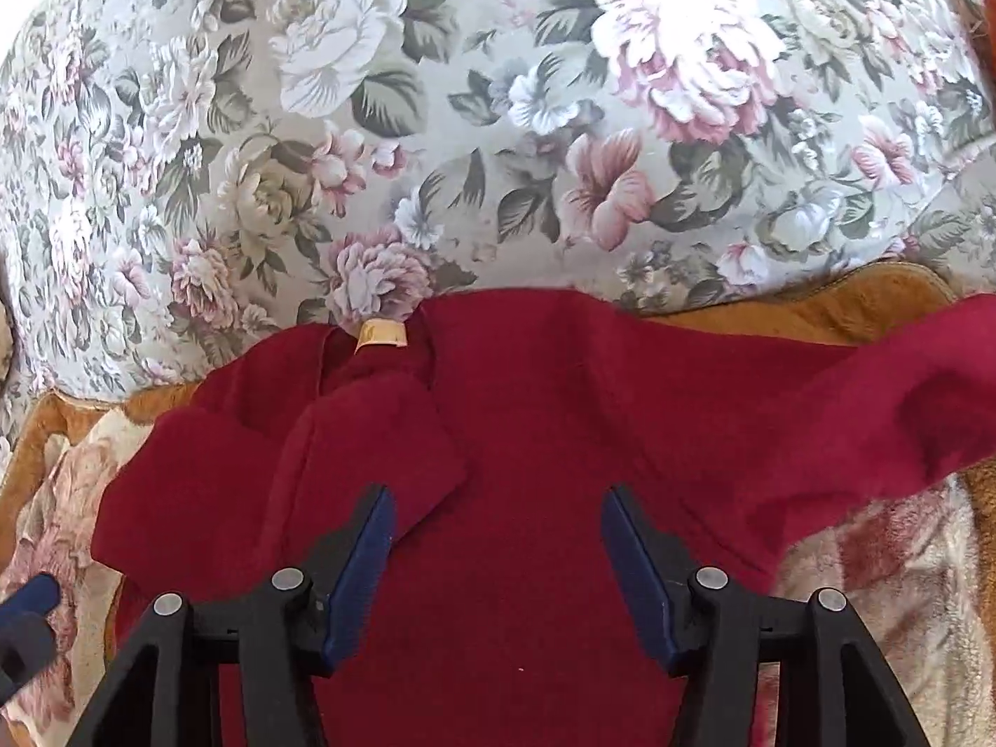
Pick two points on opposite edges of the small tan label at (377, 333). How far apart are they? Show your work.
Actual size ≈ 3.1 cm
Edges: (359, 335), (405, 331)
Apparent size = √((405 − 359)² + (335 − 331)²) = 46 px
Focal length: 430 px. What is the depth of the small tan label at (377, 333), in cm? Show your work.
Depth = focal length × actual size / apparent size = 430 × 3.1 / 46 = 29.0 cm
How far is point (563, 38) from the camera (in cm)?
18.6
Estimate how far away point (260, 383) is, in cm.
27.8
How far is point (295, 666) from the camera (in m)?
0.054
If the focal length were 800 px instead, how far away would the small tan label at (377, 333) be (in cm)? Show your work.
Depth = focal length × actual size / apparent size = 800 × 3.1 / 46 = 53.9 cm
